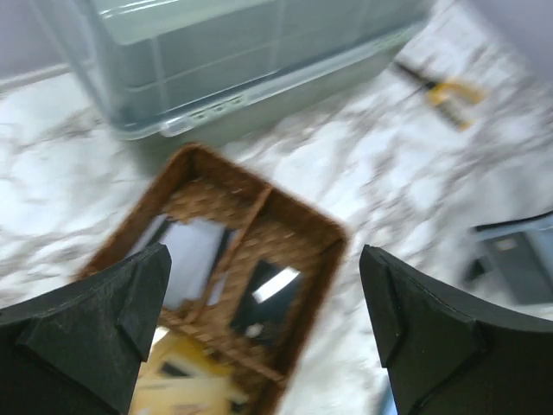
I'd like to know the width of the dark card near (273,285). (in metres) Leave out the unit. 0.051
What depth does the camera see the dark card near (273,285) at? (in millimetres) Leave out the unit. 374
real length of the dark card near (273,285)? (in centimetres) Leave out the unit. 8.3
